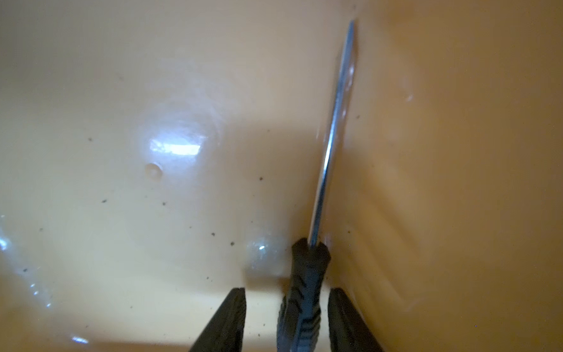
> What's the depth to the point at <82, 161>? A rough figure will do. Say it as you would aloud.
three inches
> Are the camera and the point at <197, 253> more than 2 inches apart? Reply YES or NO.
YES
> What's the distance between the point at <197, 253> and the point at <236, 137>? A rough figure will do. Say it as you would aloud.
two inches
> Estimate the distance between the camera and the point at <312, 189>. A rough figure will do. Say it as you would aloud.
four inches
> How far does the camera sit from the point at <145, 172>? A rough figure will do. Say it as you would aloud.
three inches
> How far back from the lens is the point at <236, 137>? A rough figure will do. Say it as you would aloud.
three inches
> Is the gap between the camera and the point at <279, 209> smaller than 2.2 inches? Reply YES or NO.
NO
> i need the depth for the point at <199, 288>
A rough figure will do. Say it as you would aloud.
four inches
